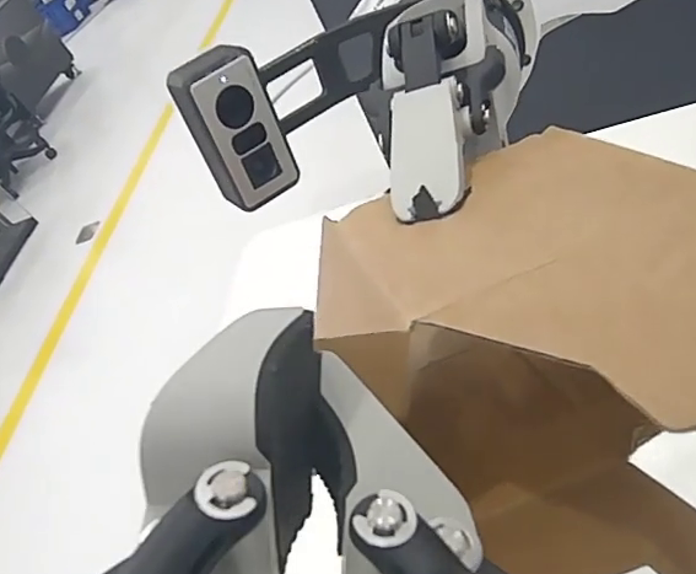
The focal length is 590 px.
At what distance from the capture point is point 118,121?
341.0 centimetres

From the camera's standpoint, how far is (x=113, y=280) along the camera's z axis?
2.25 m

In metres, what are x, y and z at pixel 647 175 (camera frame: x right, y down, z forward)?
(0.076, -0.028, 0.158)

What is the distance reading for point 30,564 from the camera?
4.835 feet

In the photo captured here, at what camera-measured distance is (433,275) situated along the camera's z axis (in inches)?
6.04

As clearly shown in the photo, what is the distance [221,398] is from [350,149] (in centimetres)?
211.7

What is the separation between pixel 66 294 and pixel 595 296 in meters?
2.52

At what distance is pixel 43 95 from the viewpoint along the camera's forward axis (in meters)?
4.02

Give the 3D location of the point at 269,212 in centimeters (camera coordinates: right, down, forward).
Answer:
(-27.8, -26.3, 211.7)

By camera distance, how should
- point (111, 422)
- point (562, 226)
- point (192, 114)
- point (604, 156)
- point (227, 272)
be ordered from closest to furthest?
point (562, 226), point (604, 156), point (192, 114), point (111, 422), point (227, 272)

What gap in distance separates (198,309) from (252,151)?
169.2cm

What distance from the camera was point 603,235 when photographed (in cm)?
14.4

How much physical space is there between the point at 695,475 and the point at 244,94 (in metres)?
0.36

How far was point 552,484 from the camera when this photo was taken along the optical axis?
16.5 cm

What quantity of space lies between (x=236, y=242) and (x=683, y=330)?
6.609 ft

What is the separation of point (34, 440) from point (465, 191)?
202.0 cm

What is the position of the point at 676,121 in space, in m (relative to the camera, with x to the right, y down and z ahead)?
(0.311, -0.156, 0.590)

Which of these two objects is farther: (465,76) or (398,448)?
(465,76)

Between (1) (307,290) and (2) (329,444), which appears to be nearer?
(2) (329,444)

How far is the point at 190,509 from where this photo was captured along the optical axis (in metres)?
0.08

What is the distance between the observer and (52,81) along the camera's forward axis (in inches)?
163.68

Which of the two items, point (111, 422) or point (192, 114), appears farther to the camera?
point (111, 422)

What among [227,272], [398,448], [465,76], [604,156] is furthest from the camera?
[227,272]
